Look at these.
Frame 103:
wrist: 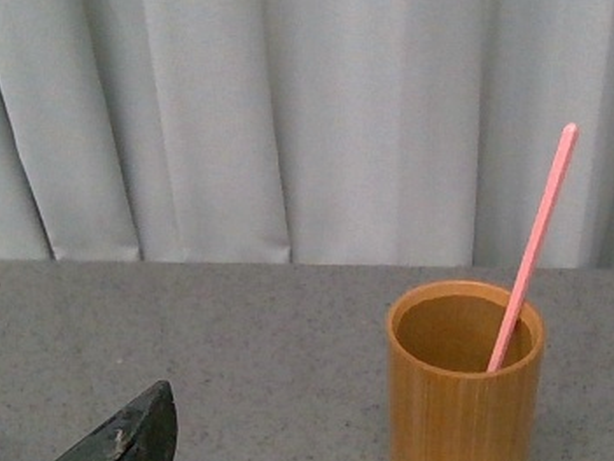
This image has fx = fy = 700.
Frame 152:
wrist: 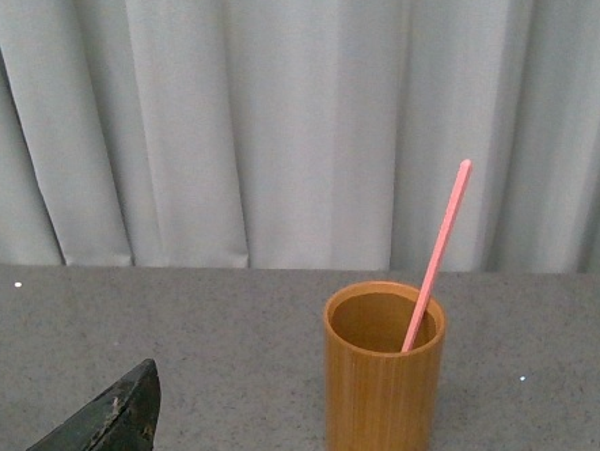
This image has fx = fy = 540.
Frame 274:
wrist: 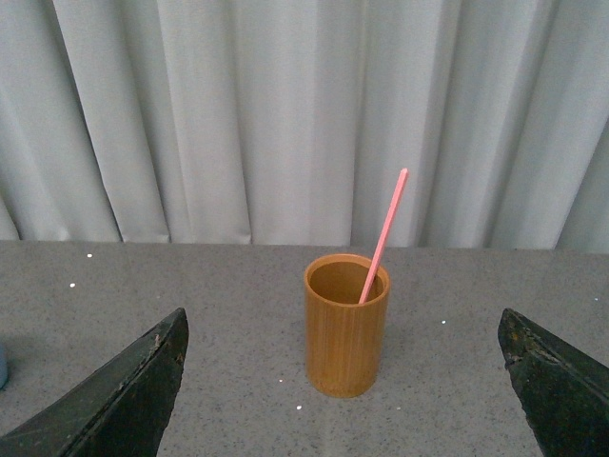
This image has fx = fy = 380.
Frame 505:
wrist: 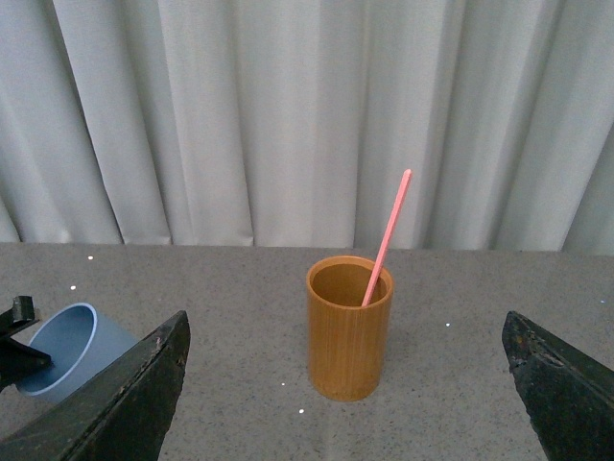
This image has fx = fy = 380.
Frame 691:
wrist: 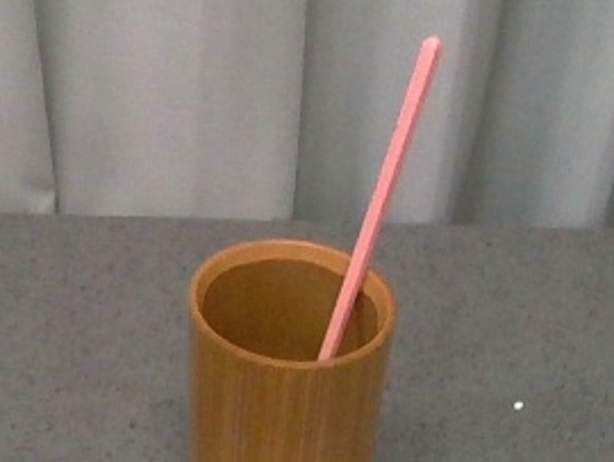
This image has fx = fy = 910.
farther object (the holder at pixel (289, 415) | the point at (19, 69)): The point at (19, 69)
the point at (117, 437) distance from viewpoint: 466 millimeters
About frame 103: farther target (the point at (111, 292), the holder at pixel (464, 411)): The point at (111, 292)
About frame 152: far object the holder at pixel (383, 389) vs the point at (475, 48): The point at (475, 48)
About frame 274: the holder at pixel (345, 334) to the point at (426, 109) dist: 353 millimeters
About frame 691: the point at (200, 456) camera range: 386 millimeters
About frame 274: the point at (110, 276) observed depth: 576 millimeters
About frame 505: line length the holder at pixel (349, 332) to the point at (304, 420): 110 millimeters
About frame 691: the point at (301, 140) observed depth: 657 millimeters
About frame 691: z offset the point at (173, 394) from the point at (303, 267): 95 millimeters
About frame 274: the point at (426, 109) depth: 533 millimeters
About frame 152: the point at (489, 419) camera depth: 437 millimeters
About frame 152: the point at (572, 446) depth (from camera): 410 millimeters
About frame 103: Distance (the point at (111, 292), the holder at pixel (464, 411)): 392 millimeters
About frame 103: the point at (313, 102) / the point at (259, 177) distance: 81 millimeters
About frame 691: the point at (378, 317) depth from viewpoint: 370 millimeters
